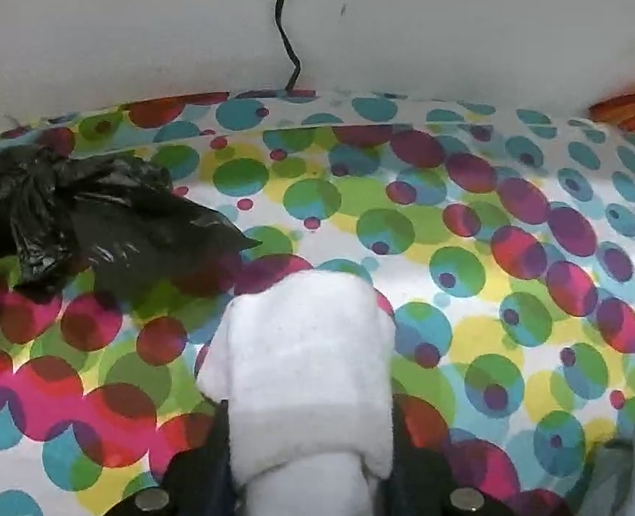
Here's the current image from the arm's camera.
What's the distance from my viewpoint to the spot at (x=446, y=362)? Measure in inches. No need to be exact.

Judging by eye, the spot at (x=446, y=362) is 6in from the camera.

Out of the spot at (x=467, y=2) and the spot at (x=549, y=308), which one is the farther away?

Of the spot at (x=467, y=2) and the spot at (x=549, y=308), the camera is farther from the spot at (x=467, y=2).

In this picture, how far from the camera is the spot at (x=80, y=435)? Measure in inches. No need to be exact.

The camera sees the spot at (x=80, y=435) at a depth of 5in.

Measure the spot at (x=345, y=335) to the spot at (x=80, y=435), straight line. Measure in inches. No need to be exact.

Going straight from the spot at (x=345, y=335) to the spot at (x=80, y=435) covers 4in.

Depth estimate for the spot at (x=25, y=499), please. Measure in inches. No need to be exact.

Seen from the camera, the spot at (x=25, y=499) lies at a depth of 4in.

